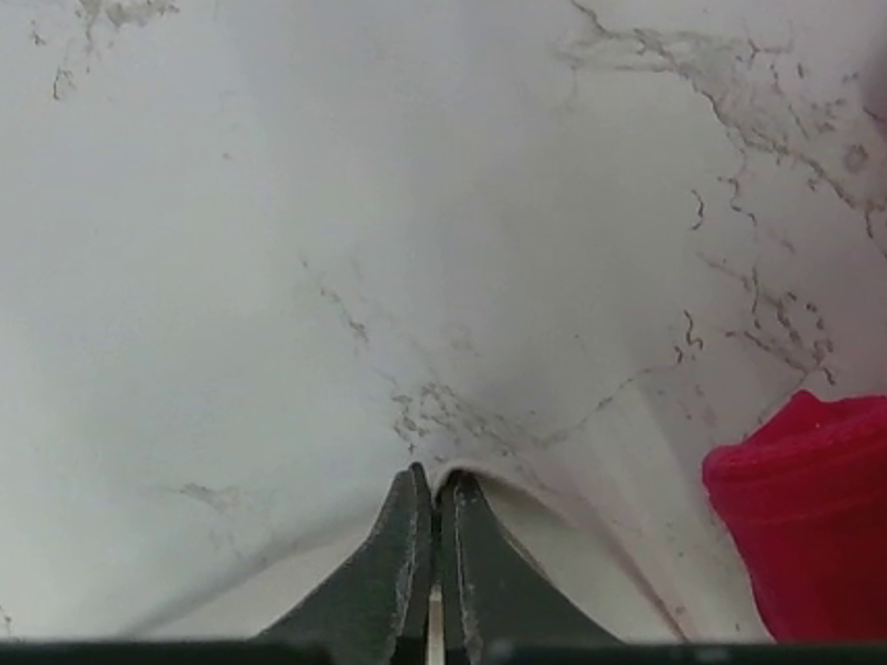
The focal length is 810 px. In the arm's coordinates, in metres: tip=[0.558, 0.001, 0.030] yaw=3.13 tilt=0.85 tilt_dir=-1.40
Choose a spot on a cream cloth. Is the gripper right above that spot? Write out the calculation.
Cream cloth: pixel (575, 554)
Spot straight below the gripper: (452, 483)
Gap right in the image: about 0.024 m
Gap up in the image: about -0.014 m
Image right, in the arm's axes = (cos(yaw), sin(yaw)) = (cos(3.13), sin(3.13)) = (-1.000, 0.012)
Image up, in the arm's axes = (-sin(yaw), cos(yaw)) = (-0.012, -1.000)
Move = gap right * image right + gap up * image up = 0.024 * (-1.000, 0.012) + (-0.014) * (-0.012, -1.000) = (-0.024, 0.014) m
Goal = tip + move = (0.558, 0.001) + (-0.024, 0.014) = (0.534, 0.015) m
Distance to move = sqrt((-0.024)^2 + 0.014^2) = 0.028 m
Lined up (within 0.02 m)? 0.028 >= 0.02, so no
